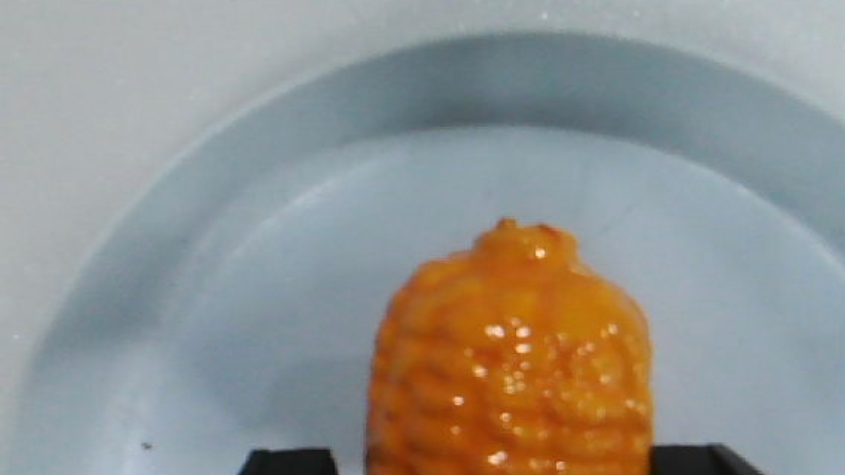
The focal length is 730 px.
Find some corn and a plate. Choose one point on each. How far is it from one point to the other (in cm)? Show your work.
Corn: at (511, 411), depth ≈ 9.6 cm
Plate: at (784, 256), depth ≈ 13.5 cm
Difference across the image ≈ 5.7 cm
Depth difference = 13.5 − 9.6 = 3.9 cm
Distance = √(difference across the image² + depth difference²) = √(5.7² + 3.9²) = 6.9 cm
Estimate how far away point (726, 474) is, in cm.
10.1
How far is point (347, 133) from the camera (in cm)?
13.4
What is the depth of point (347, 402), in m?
0.137
